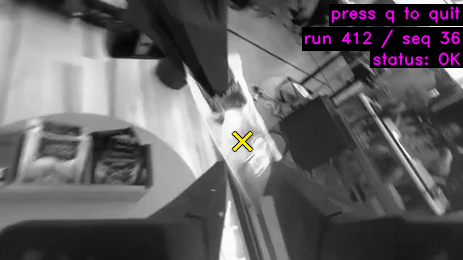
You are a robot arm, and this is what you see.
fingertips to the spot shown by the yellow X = 2 centimetres.
